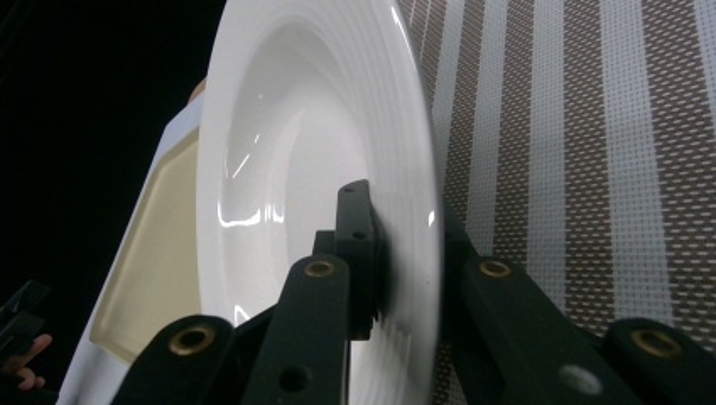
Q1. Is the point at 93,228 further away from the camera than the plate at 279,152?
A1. yes

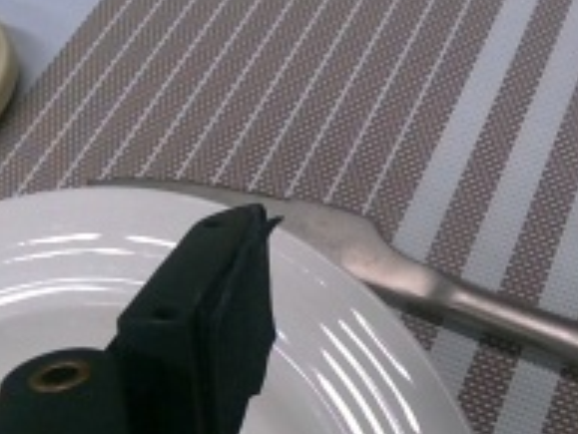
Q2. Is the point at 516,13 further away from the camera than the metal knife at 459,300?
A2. yes

